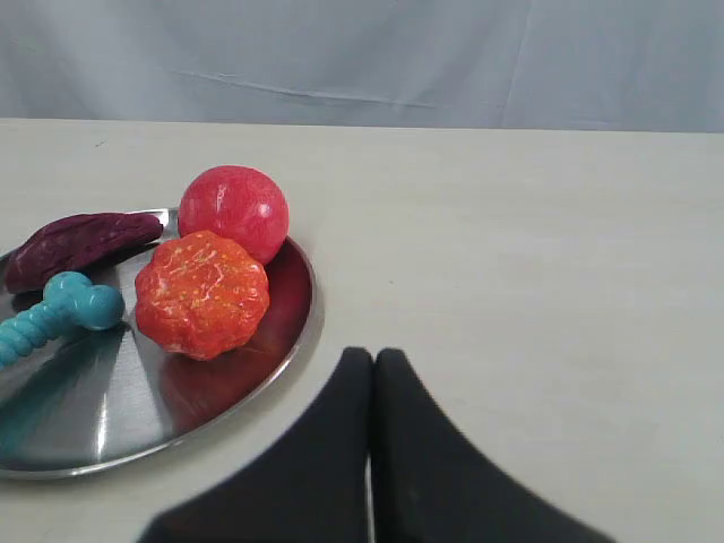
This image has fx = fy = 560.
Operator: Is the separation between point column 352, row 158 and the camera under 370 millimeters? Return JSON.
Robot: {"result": false}
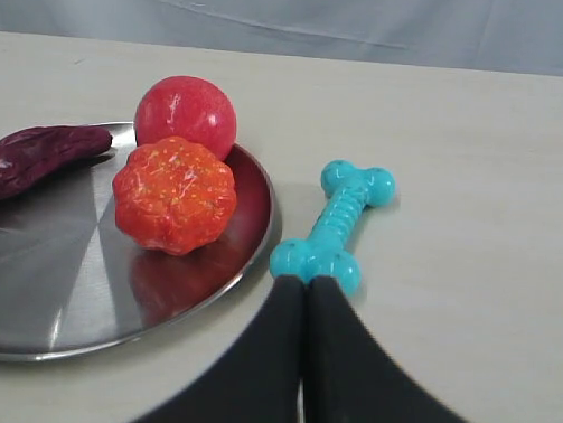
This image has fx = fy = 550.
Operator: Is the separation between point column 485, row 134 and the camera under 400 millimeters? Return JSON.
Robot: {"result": false}
